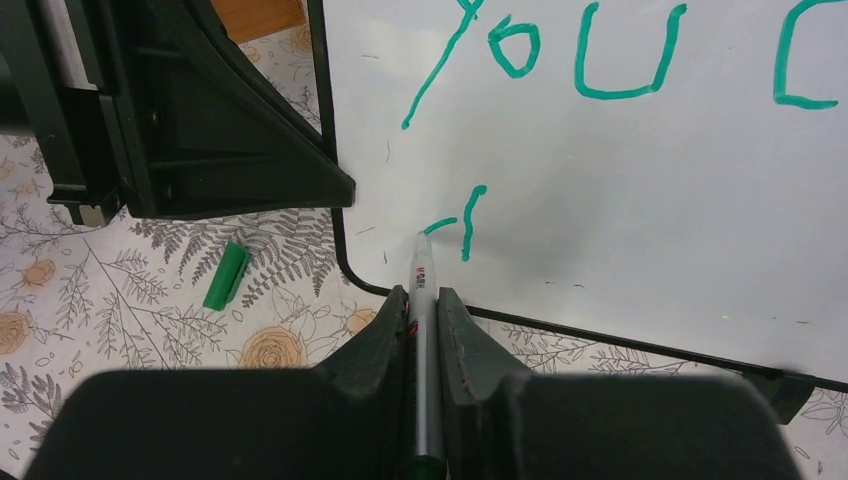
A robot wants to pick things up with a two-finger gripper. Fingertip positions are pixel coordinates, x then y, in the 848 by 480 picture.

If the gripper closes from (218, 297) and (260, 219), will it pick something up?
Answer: No

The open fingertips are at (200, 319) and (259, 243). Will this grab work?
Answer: Yes

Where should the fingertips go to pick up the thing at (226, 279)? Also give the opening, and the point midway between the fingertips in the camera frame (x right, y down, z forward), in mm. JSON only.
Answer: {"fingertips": [[205, 337], [248, 222]], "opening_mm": 74, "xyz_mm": [-123, 20, 264]}

